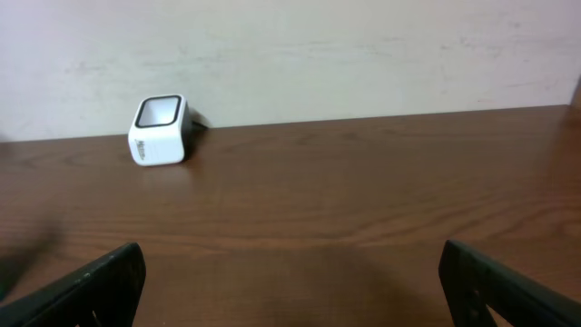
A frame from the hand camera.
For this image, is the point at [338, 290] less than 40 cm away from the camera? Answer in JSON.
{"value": true}
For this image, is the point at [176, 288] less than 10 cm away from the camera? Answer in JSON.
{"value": false}
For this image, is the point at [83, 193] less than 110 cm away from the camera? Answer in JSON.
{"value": true}
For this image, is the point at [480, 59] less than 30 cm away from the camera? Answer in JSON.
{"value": false}
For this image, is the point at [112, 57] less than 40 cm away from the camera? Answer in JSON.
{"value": false}
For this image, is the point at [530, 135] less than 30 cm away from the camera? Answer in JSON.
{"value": false}
